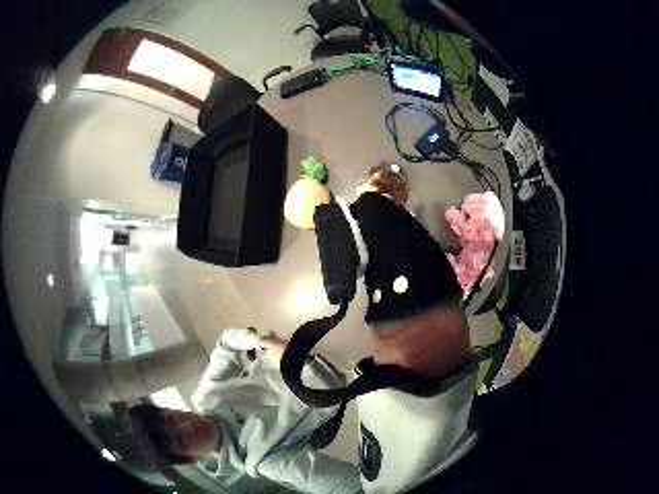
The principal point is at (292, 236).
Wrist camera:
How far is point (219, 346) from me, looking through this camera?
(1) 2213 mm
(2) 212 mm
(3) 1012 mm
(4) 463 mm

4

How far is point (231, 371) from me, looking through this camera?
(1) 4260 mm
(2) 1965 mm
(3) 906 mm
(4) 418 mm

4

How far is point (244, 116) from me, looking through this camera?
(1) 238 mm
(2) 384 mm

2

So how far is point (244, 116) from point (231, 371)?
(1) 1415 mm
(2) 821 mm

2

